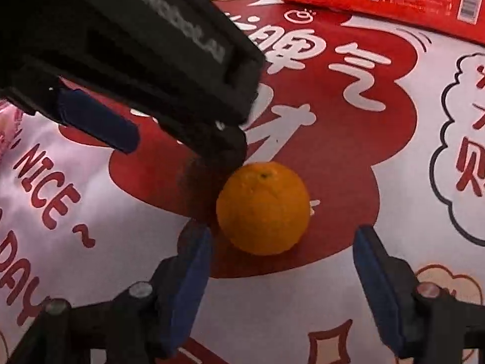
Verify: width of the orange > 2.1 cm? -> yes
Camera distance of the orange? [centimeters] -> approximately 11.5 cm
